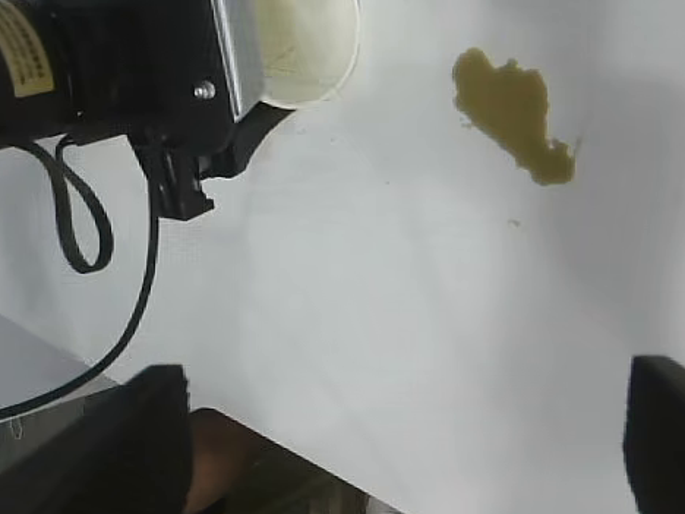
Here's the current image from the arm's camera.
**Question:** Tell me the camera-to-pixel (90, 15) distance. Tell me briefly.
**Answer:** I'd estimate 10.4 inches.

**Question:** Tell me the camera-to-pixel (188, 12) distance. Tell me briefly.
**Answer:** Pixel (188, 12) sits about 10.4 inches away.

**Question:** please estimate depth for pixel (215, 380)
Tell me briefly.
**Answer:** Looks like 20.4 inches.

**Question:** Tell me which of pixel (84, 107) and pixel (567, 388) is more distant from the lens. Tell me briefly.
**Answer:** Pixel (567, 388) is the more distant one.

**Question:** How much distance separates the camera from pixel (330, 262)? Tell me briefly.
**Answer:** 17.2 inches or so.

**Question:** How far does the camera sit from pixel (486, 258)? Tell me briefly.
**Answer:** About 14.5 inches.

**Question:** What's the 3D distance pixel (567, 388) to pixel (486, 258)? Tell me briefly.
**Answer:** About 2.8 inches, straight-line.

